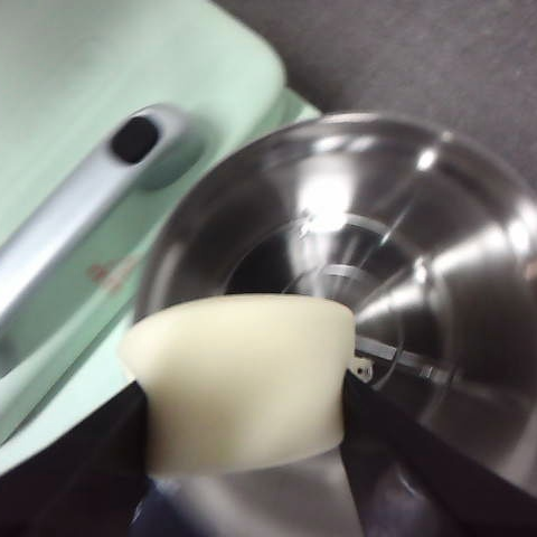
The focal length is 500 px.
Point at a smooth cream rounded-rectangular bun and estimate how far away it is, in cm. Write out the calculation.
Pixel: (238, 374)
Opposite edges: (144, 390), (344, 374)
Size in the image = √((344 - 144)² + (390 - 374)²) = 201 px
True size ≈ 4.4 cm
Depth = focal length × true size / size in the image = 500 × 4.4 / 201 = 10.9 cm
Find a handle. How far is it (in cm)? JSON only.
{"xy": [157, 144], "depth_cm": 20.2}
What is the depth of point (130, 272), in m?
0.239
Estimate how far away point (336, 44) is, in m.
0.346
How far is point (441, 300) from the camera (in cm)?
21.1
